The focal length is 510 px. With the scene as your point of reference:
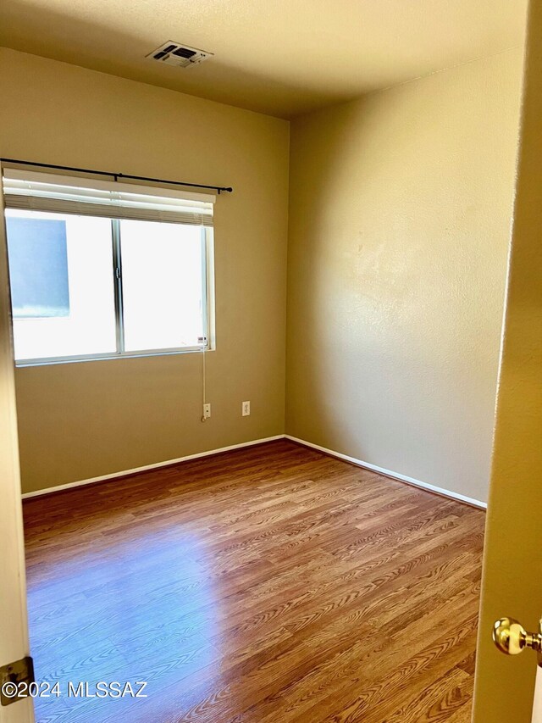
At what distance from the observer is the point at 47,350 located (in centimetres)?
325

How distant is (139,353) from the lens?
362cm

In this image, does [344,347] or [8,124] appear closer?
[8,124]

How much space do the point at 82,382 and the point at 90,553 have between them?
115 cm

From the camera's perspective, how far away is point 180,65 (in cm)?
306

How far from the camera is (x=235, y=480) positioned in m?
3.59

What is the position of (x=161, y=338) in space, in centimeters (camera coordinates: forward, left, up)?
(375, 80, 17)

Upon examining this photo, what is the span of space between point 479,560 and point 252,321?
240 cm

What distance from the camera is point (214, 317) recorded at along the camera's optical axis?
3920 millimetres

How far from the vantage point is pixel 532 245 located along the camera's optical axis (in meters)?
0.75

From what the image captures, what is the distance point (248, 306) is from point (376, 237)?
1.15 m

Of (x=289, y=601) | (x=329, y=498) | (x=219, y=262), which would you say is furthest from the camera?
(x=219, y=262)

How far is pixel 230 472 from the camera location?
3729 mm

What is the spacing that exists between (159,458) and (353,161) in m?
2.57

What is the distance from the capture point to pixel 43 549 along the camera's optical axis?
8.60 ft

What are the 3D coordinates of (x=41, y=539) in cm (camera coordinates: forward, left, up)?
(272, 122, -94)

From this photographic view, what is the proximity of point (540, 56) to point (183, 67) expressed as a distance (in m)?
2.87

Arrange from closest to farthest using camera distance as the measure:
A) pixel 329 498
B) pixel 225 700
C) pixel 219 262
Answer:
pixel 225 700 < pixel 329 498 < pixel 219 262

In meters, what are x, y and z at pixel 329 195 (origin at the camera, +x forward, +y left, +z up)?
(3.88, -0.44, 1.26)

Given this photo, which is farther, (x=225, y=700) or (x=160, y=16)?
(x=160, y=16)

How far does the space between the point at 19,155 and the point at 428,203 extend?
247cm

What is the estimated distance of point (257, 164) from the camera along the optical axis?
4.02 meters

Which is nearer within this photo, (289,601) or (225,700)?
(225,700)
